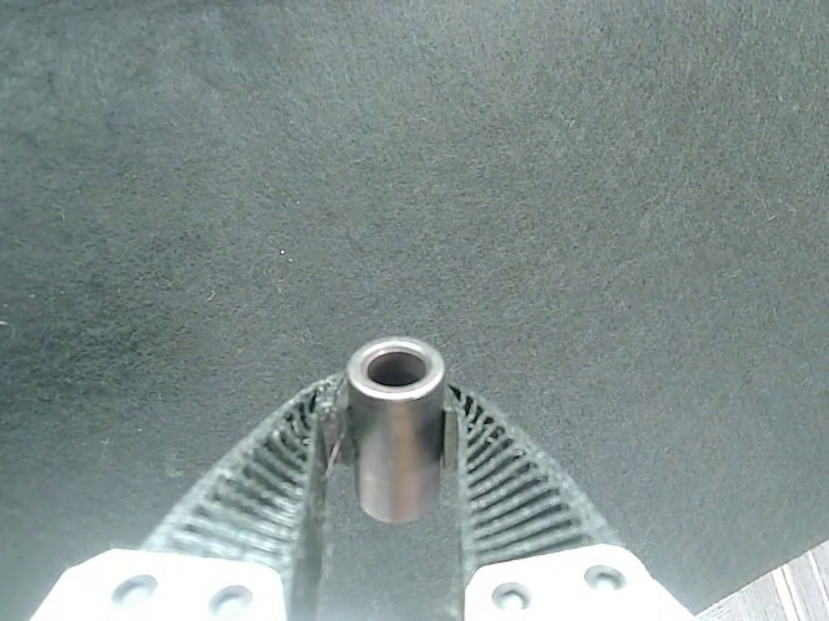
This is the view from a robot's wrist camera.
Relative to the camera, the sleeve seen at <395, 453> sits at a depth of 5 in.
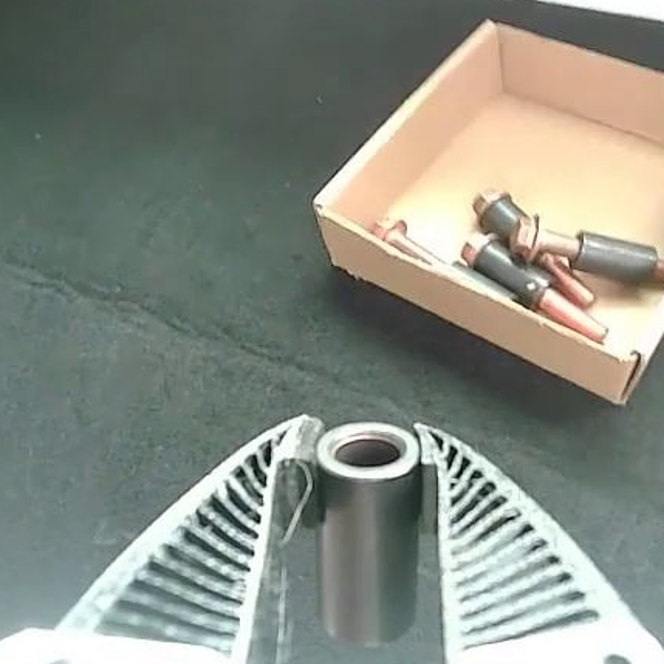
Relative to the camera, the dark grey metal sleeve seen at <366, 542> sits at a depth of 5 in.
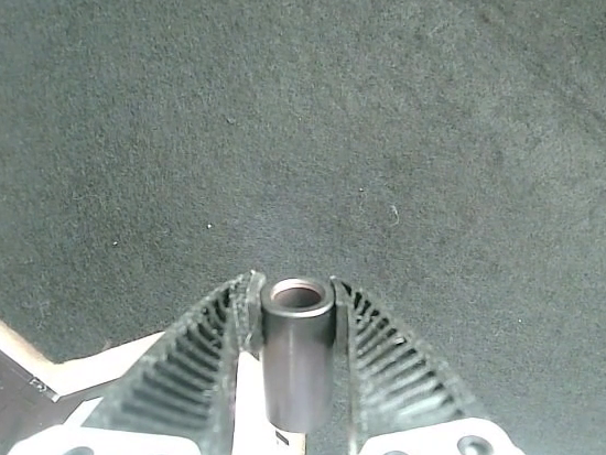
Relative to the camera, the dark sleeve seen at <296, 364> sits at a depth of 5 in.
